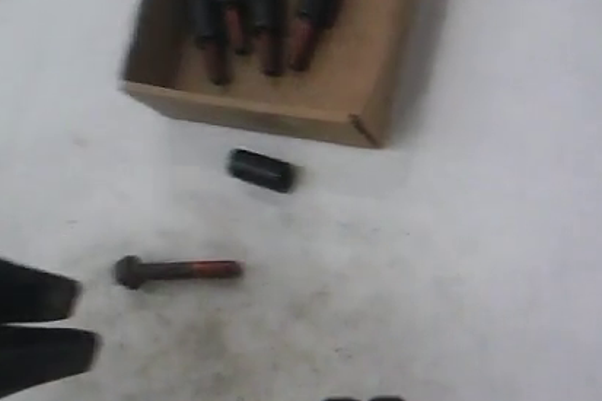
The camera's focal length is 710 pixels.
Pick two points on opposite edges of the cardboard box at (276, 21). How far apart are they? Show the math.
Physical span ≈ 16.3 cm
Edges: (142, 0), (404, 42)
Span in pixels = √((404 − 142)² + (42 − 0)²) = 265 px
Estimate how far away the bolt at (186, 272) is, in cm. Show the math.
Physical span ≈ 7.9 cm
Edges: (114, 272), (244, 272)
Span in pixels = 244 − 114 = 130 px
Distance from the camera = focal length × physical span ÷ span in pixels = 710 × 7.9 ÷ 130 = 43.1 cm
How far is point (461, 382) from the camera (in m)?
0.352
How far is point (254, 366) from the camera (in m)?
0.388
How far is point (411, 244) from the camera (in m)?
0.379
